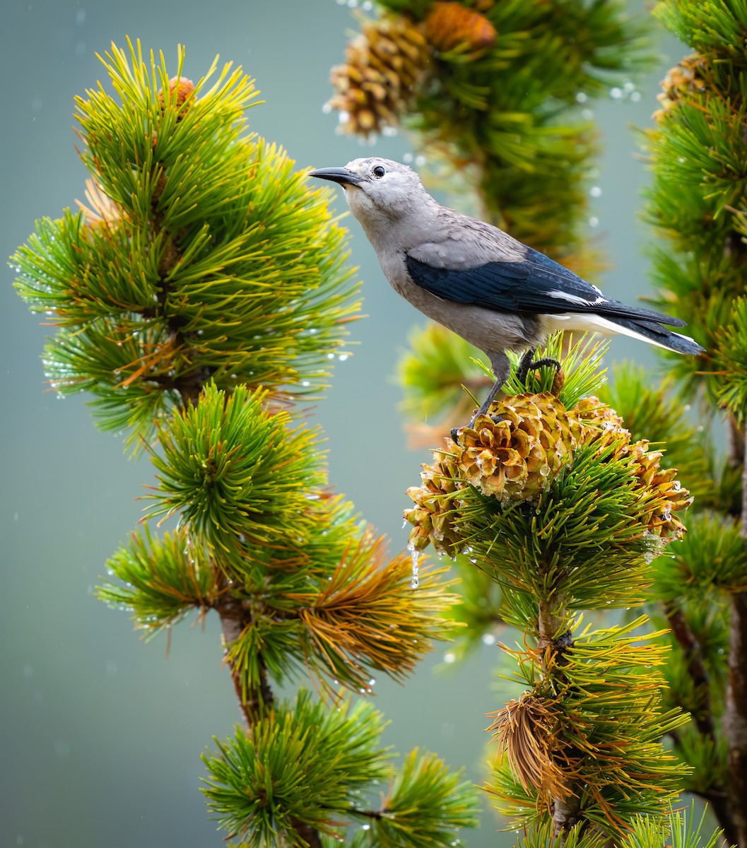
**Measure the bird seen at (482, 275) for me, longest side. [mm]**
approximately 275 millimeters

